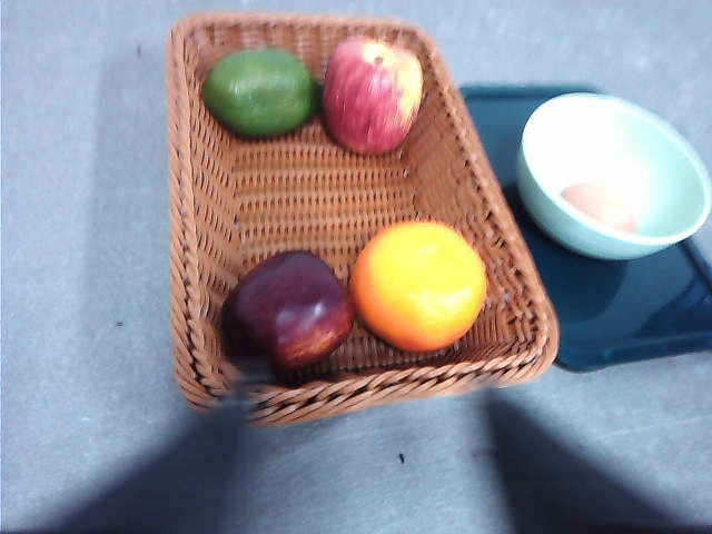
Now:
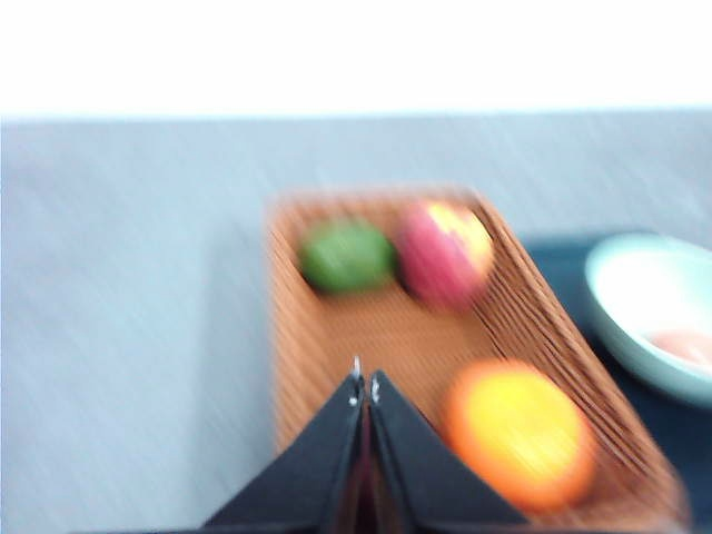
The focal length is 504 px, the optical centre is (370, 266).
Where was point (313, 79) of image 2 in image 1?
out of view
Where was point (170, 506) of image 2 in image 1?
[67, 353]
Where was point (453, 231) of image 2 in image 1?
[382, 69]
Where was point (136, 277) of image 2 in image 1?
[11, 101]
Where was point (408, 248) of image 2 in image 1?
[331, 85]
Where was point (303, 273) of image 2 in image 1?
[209, 107]
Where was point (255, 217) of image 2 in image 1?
[156, 33]
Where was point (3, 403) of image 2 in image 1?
out of view
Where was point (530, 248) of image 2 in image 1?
[467, 94]
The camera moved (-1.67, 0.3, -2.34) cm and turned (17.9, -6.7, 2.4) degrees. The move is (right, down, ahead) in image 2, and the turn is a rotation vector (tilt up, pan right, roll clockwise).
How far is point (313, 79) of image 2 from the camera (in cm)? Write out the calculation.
Same point in image 1: out of view, so can't triangulate
Depth ≈ 70.4 cm
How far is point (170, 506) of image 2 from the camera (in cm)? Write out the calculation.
Same point in image 1: (67, 353)
Lens distortion: small
Corrected for the turn = (67, 353) rotated by (-17.9, 6.7, -2.4) degrees = (122, 531)
Parallax in x = 122 - 170 = -48 px
Pixels from centre = 122 - 370 = -248 px
Depth = (focal length · move right - pixels from centre · move ahead) / parallax = (504 · (-1.67) - (-248) · (-2.34)) / (-48) = (-841.68 - 580.32) / (-48) = -1422 / (-48) = 29.6 cm
